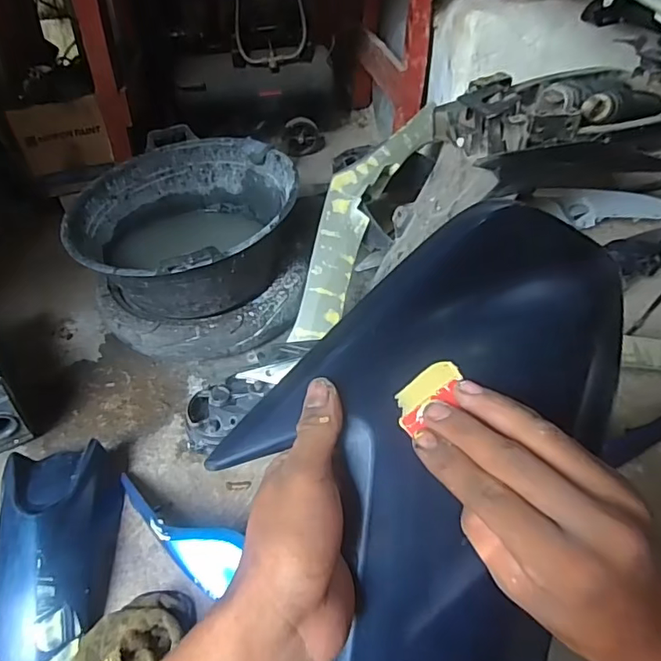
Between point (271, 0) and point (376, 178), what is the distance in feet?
2.43

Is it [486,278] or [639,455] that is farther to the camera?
[639,455]

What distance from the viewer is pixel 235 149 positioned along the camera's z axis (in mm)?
1131

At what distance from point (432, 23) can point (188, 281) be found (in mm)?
868

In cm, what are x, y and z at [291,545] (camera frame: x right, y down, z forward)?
(-1.9, 9.4, 22.3)

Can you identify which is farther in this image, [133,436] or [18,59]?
[18,59]

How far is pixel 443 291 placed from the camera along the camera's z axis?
13.38 inches

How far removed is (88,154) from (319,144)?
72.5 centimetres

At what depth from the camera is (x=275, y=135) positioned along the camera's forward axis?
1570 millimetres

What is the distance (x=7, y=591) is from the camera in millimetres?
624

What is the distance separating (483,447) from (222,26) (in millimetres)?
1548

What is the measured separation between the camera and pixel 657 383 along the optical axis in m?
0.99

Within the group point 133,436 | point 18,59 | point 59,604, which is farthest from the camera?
point 18,59

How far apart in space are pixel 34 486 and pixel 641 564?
76.9cm

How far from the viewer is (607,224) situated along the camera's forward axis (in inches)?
50.93

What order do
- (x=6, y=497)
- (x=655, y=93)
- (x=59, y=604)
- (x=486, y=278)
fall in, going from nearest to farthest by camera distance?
(x=486, y=278) < (x=59, y=604) < (x=6, y=497) < (x=655, y=93)

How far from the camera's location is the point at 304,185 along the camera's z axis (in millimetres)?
1526

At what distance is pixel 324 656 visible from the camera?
9.05 inches

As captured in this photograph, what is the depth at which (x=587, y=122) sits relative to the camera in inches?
31.49

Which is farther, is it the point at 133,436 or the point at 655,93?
the point at 655,93

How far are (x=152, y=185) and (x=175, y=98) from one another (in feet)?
1.58

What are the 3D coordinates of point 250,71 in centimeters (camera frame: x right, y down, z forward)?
(-24.5, -76.1, 149.8)

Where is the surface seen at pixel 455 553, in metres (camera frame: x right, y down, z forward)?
(0.063, 0.118, 0.281)
